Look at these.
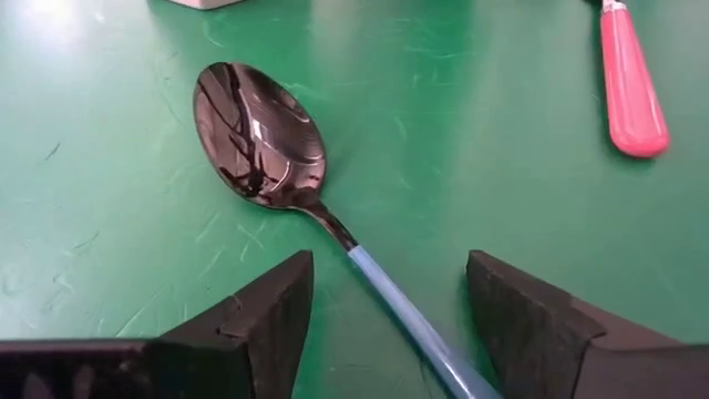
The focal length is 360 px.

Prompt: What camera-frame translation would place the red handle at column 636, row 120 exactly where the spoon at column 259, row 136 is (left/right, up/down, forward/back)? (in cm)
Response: Left: 14.7 cm, down: 0.9 cm, back: 0.9 cm.

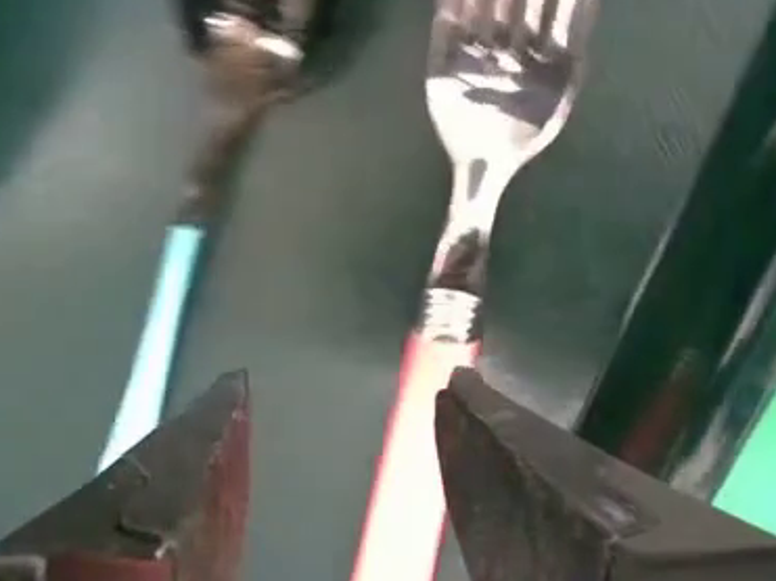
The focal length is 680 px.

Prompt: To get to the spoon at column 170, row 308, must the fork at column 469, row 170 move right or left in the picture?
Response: Left.

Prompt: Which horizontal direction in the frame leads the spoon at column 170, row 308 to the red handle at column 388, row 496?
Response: Right.

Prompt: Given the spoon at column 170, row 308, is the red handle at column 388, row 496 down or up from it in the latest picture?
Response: Down.

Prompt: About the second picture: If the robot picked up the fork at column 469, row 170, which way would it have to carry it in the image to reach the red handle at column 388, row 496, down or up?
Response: Down.

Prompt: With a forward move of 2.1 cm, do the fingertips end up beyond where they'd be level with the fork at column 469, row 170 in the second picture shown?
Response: No.

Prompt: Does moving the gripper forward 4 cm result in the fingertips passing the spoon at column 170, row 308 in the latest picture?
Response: No.

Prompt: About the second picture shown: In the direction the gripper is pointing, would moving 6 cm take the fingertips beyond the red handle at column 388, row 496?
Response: Yes.

